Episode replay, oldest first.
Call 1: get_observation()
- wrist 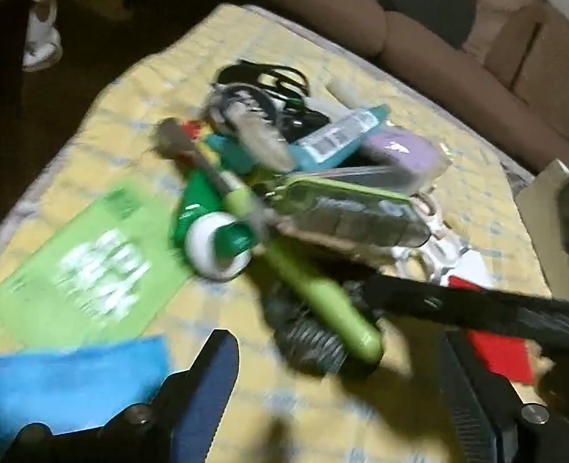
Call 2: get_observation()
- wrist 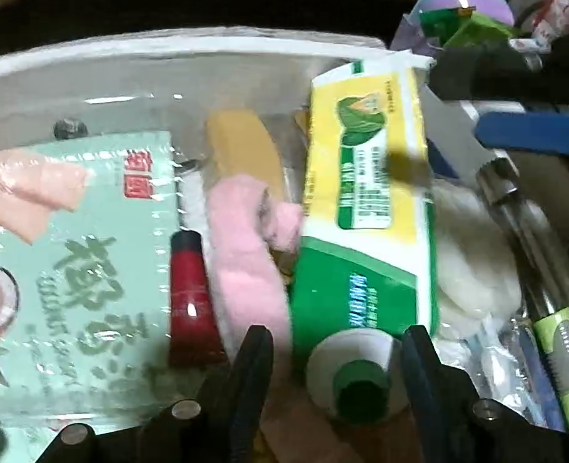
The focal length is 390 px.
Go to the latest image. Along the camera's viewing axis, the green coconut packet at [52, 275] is 15.8 cm out.
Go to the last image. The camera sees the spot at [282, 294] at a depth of 14.2 cm.
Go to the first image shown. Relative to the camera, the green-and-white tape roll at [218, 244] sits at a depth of 19.7 cm.
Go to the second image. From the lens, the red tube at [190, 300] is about 15.6 cm away.
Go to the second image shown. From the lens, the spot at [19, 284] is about 15.1 cm away.
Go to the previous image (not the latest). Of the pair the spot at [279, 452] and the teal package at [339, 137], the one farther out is the teal package at [339, 137].
